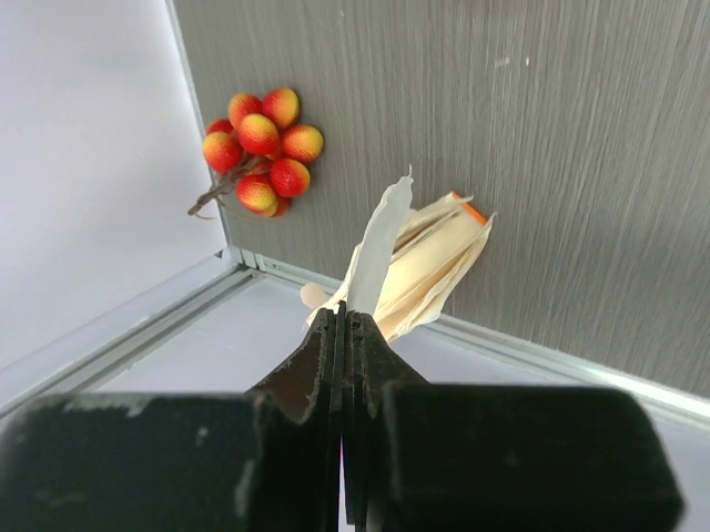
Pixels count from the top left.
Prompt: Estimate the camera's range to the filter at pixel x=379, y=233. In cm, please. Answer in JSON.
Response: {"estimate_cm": 20.1}

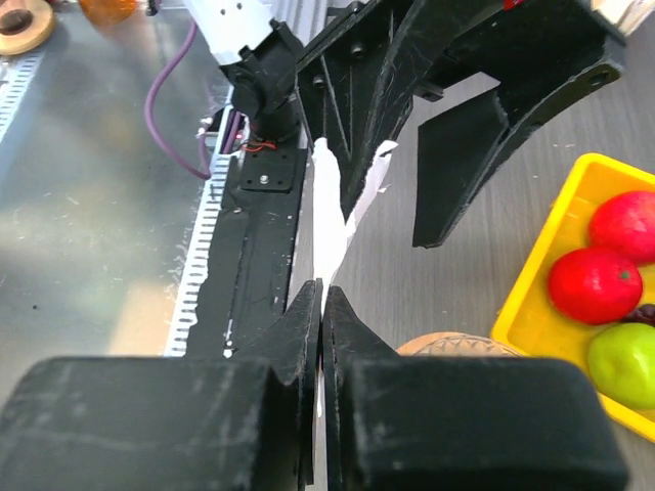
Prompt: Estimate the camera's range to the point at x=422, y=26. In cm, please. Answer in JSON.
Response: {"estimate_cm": 13.4}

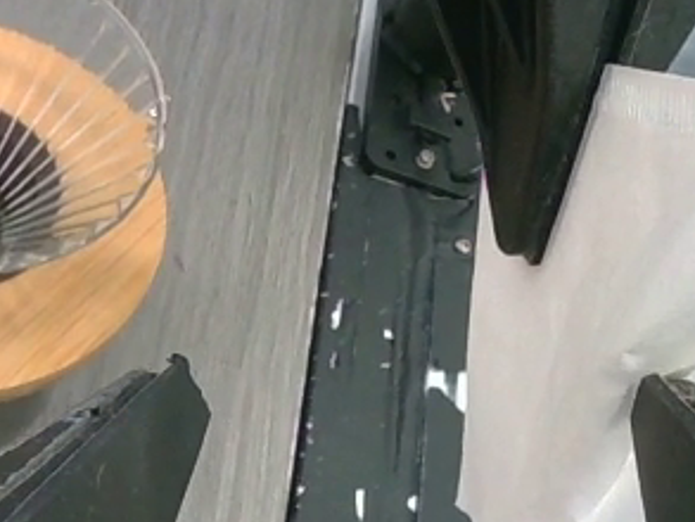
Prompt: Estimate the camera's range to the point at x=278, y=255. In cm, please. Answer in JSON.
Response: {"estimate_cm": 47.0}

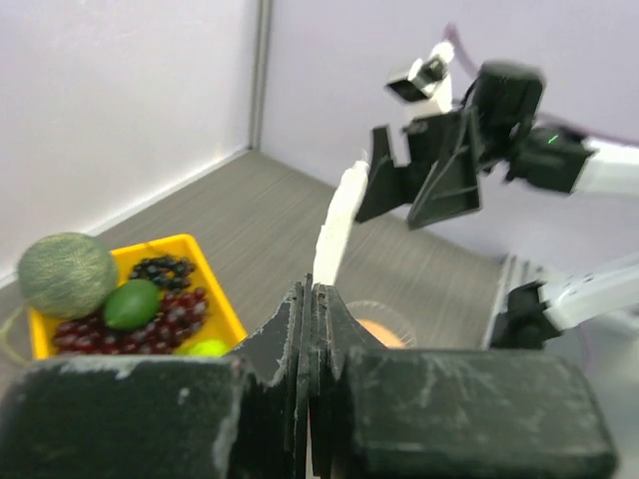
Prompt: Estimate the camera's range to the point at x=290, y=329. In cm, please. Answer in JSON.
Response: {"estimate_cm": 9.4}

